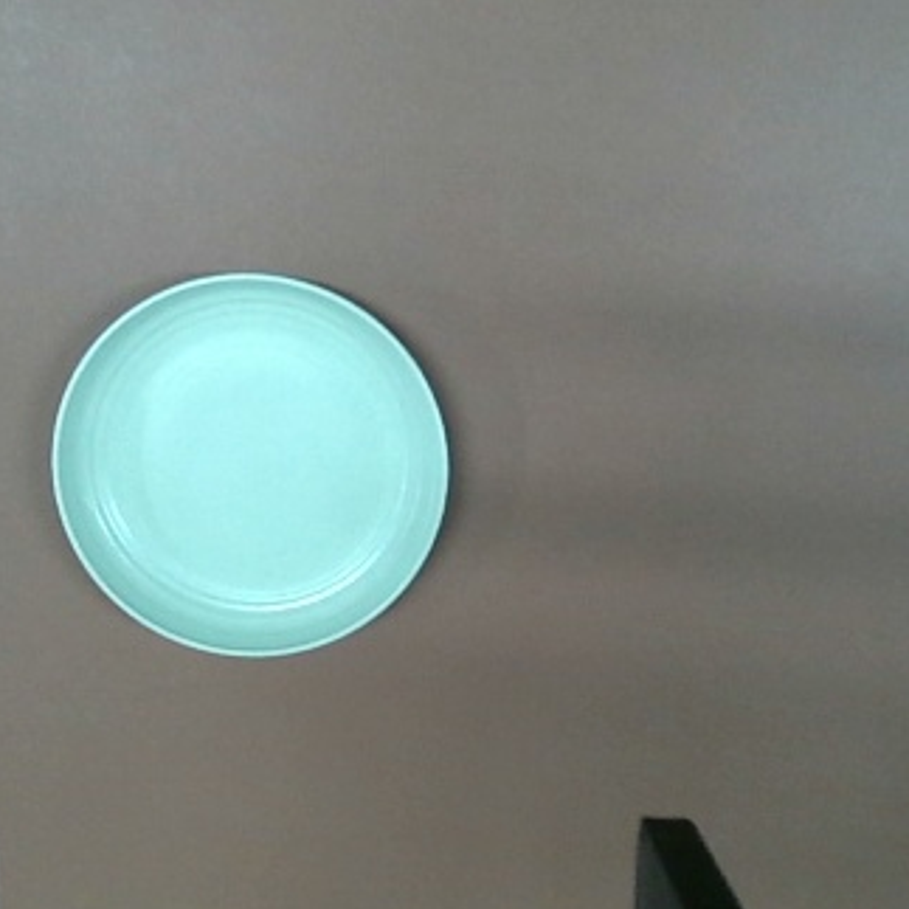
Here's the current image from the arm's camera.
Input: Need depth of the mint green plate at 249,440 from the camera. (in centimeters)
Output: 56.7 cm
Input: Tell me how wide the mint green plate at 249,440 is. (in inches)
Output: 7.8 in
